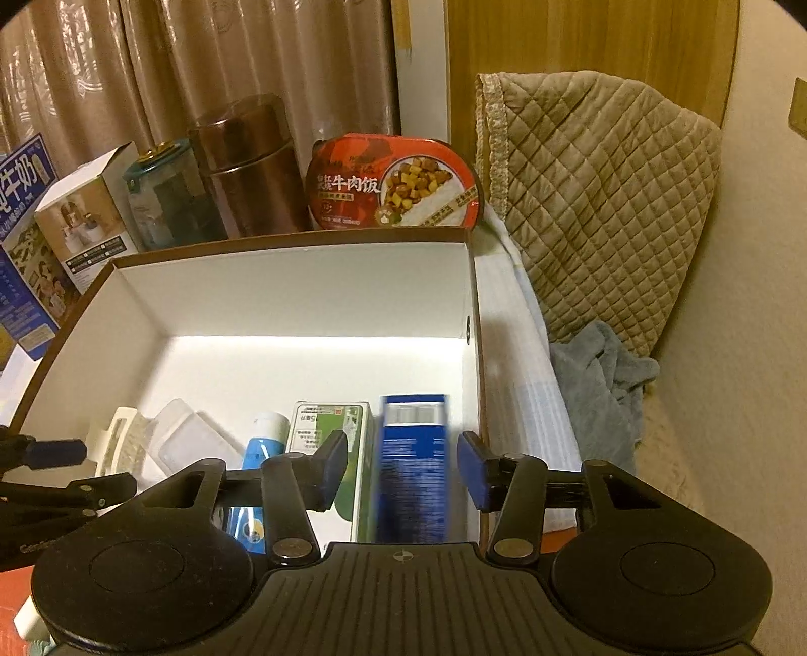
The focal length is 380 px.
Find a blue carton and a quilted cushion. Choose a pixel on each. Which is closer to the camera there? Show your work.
Blue carton: pixel (414, 465), depth ≈ 19.7 cm
Quilted cushion: pixel (606, 202), depth ≈ 44.8 cm
Depths: 19.7 < 44.8
Answer: blue carton
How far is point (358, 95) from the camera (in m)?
1.088
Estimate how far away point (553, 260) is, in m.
0.498
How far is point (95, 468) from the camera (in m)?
0.241
